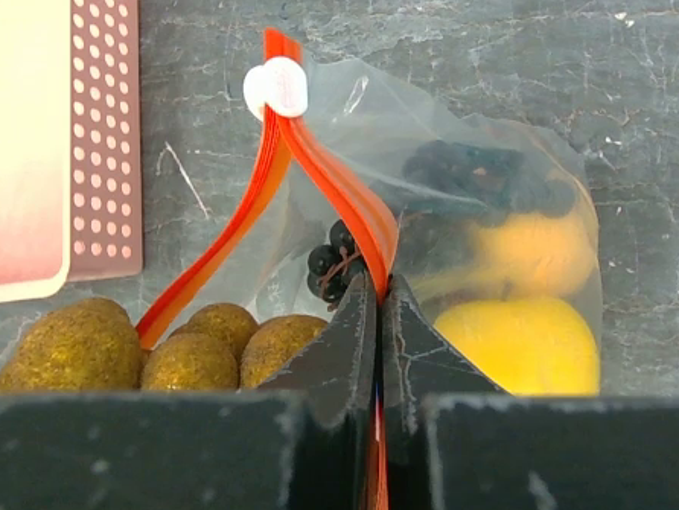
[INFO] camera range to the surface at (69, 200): 37 centimeters.
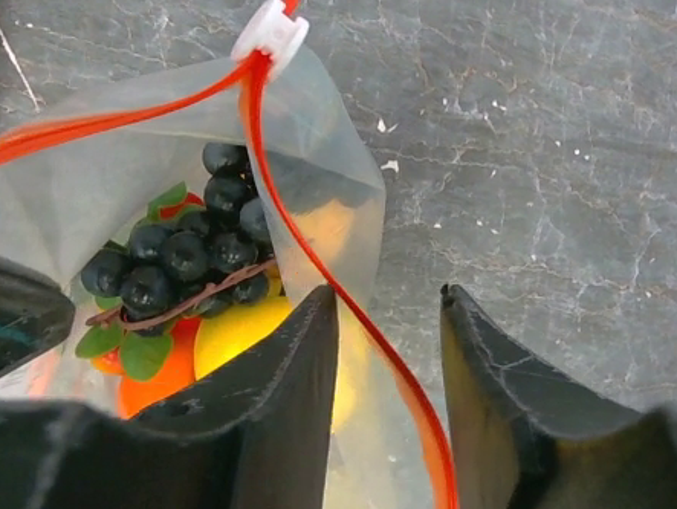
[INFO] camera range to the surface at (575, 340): 37 centimeters.
